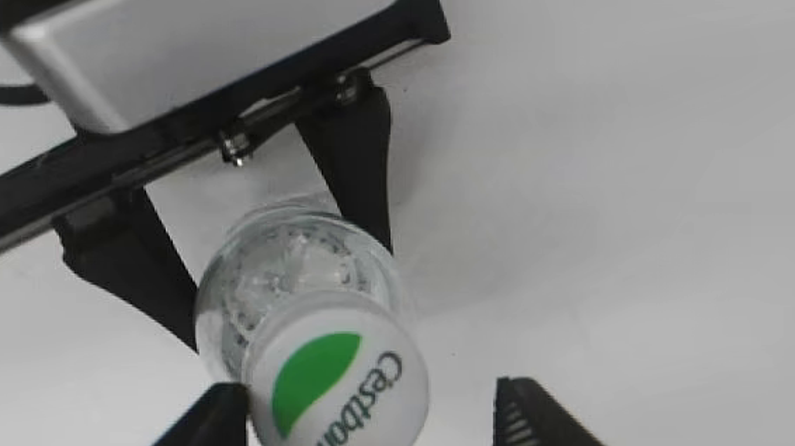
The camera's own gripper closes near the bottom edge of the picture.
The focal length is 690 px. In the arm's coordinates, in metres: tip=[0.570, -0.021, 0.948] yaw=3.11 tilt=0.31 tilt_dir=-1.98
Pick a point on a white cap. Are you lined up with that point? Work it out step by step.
White cap: at (340, 399)
Where the gripper would land: (375, 432)
Error right in the image ≈ -0.006 m
Error up in the image ≈ 0.009 m
Image right, in the arm's axes = (cos(yaw), sin(yaw)) = (cos(3.11), sin(3.11)) = (-1.000, 0.032)
Image up, in the arm's axes = (-sin(yaw), cos(yaw)) = (-0.032, -1.000)
Move = error right × image right + error up × image up = -0.006 × (-1.000, 0.032) + 0.009 × (-0.032, -1.000) = (0.006, -0.009) m
New position = tip + move = (0.570, -0.021) + (0.006, -0.009) = (0.576, -0.030) m
Distance to move = √(0.006² + (-0.009)²) = 0.011 m
Lined up (within 0.02 m)? 0.011 < 0.02, so yes
